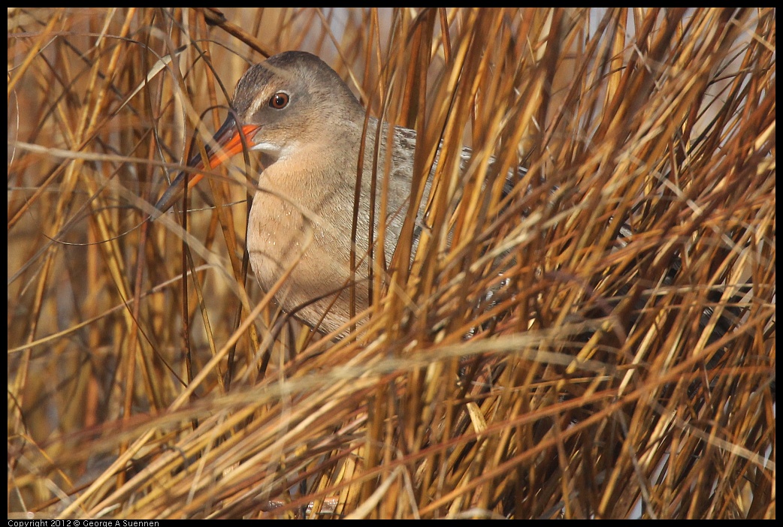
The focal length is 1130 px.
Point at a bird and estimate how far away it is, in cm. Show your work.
Position in the image: (319, 188)
Edges: (237, 82), (723, 328)
Size in pixels = sqrt((723 - 237)**2 + (328 - 82)**2) = 545 px
Real size ~ 24.0 cm
Distance from the camera = focal length * real size / size in pixels = 1130 * 24.0 / 545 = 49.8 cm
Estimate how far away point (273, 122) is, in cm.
51.9
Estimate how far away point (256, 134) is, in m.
0.520
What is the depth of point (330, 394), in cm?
37.2
